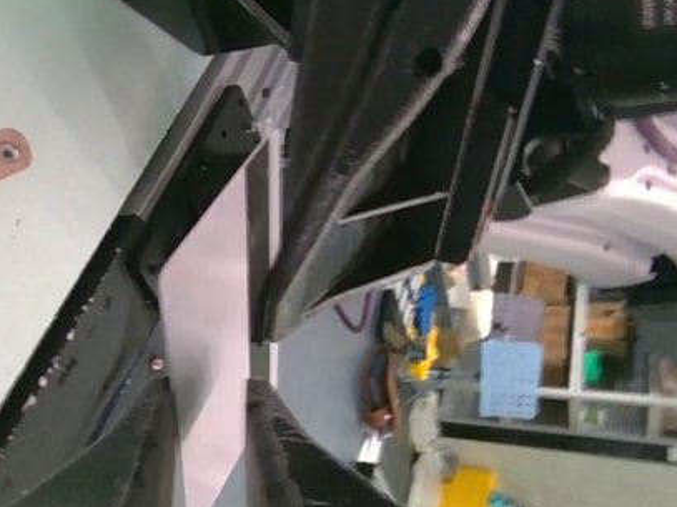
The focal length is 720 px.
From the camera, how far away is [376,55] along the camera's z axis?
0.647ft

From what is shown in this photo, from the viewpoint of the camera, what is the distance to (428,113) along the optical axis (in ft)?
0.725

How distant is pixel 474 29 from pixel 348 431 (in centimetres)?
69.9

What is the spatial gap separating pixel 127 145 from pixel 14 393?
0.177m

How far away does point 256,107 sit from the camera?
61.7 centimetres

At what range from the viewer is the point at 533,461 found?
4443 mm

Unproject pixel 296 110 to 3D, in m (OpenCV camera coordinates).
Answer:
(-0.012, -0.038, 0.194)

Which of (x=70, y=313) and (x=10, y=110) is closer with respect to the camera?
(x=10, y=110)

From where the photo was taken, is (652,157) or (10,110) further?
(652,157)

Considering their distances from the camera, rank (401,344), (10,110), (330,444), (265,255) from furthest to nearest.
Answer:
(401,344)
(330,444)
(10,110)
(265,255)

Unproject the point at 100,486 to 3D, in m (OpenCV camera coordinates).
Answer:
(-0.029, 0.029, 0.082)

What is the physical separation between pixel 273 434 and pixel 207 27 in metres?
0.438

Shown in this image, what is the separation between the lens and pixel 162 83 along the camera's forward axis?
1.605 feet

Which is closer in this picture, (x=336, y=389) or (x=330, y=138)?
(x=330, y=138)

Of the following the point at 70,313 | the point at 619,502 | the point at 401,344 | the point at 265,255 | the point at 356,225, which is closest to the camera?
the point at 265,255

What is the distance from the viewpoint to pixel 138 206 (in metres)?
0.459

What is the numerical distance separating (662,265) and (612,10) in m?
0.283

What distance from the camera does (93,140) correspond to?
0.418 m

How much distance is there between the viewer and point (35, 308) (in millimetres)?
368

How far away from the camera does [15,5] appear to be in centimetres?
36.0

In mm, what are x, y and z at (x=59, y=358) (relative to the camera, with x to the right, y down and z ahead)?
(-158, 59, 381)

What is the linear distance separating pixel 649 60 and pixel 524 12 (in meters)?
0.067

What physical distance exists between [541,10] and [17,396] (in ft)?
0.981
